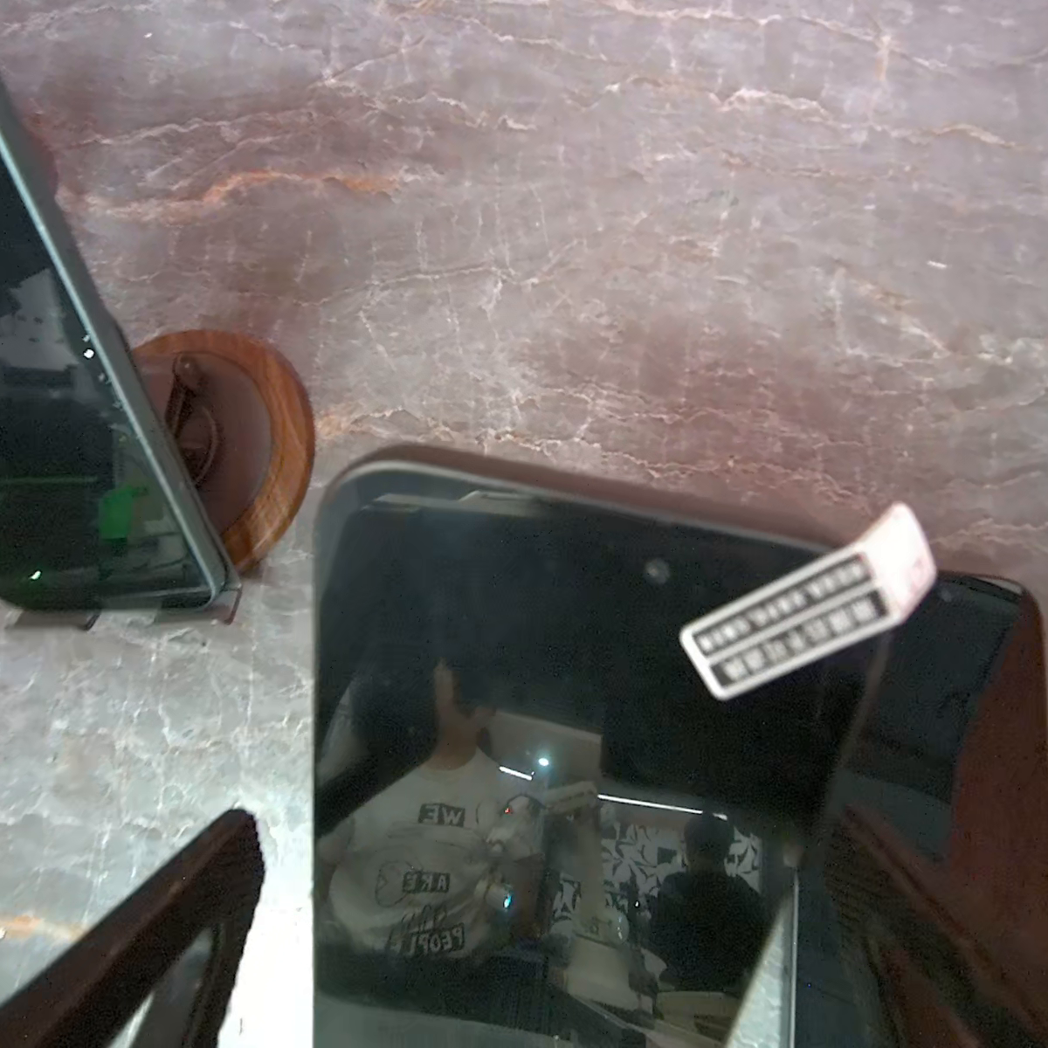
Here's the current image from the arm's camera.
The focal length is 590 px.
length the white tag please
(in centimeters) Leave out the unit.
2.9
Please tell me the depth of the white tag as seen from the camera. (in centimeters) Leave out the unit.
6.7
